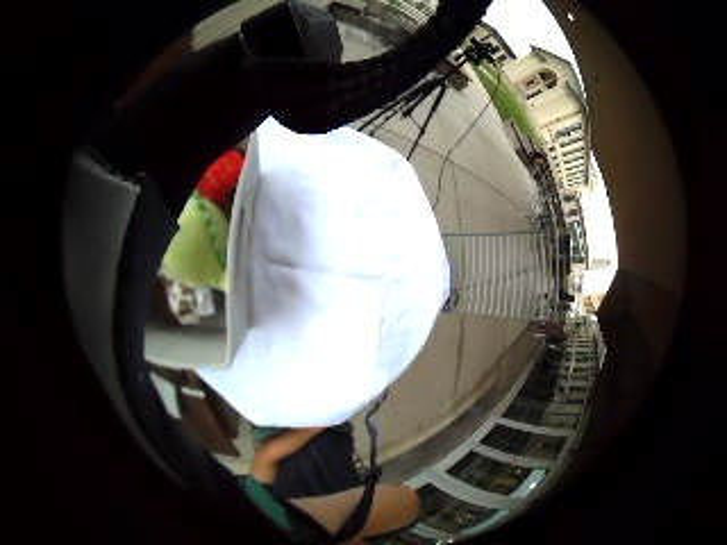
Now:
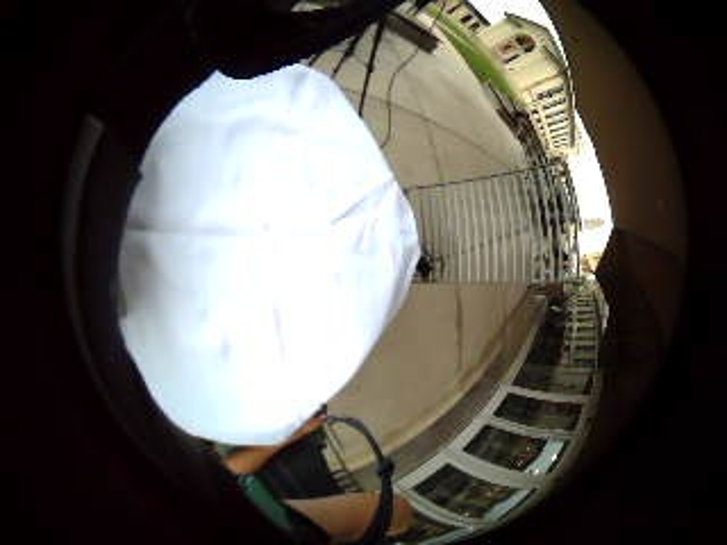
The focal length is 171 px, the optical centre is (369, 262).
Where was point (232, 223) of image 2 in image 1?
[364, 273]
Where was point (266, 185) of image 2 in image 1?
[383, 252]
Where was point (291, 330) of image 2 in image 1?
[385, 336]
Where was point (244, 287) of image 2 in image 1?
[366, 310]
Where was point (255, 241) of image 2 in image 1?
[375, 285]
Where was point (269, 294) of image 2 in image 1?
[378, 315]
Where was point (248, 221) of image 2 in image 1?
[373, 273]
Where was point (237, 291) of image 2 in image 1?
[362, 313]
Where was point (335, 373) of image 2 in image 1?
[399, 365]
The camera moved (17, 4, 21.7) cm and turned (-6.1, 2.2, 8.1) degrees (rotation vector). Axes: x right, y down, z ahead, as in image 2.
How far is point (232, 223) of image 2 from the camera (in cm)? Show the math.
In image 1: (364, 273)
Lens distortion: too large to triangulate
Depth by eye ~ 20.2 cm
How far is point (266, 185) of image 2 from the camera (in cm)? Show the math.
In image 1: (383, 252)
Lens distortion: too large to triangulate
Depth by eye ~ 22.3 cm
